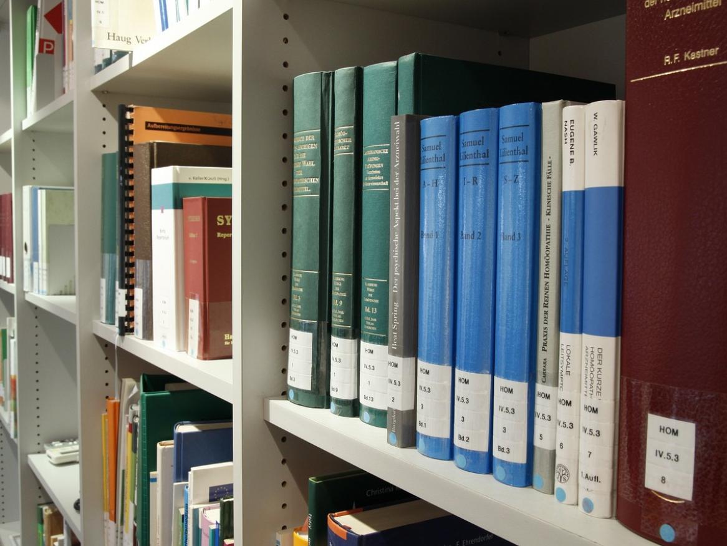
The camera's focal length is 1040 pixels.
how long is the thing, the green book on bottom shelf at (345, 241)
I need it in mm. Roughly is fine. -> 252
The length of the blue hardcover book at (601, 304) is what, in mm? Roughly is fine. -> 229
I need to know which is nearer the camera, the blue book on bottom shelf at (515, 292) or the green hardcover book at (376, 241). -> blue book on bottom shelf
Depth to the blue hardcover book at (601, 304), please. I need it in mm. Roughly is fine. -> 569
